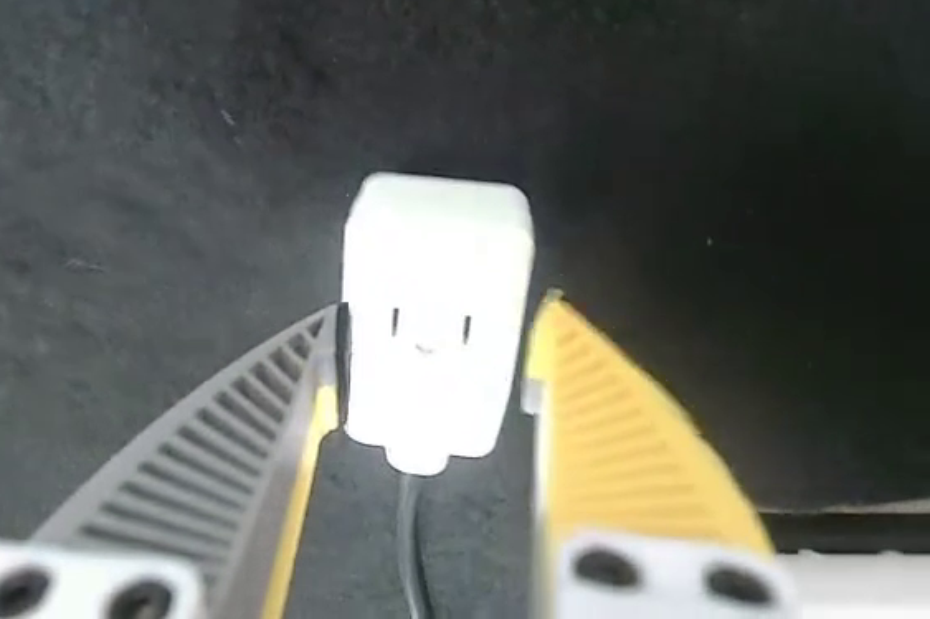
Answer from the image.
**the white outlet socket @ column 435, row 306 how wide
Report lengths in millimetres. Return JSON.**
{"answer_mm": 28}

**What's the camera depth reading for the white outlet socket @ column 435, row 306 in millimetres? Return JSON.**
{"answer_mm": 119}

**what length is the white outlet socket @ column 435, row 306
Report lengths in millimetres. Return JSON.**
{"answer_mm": 52}

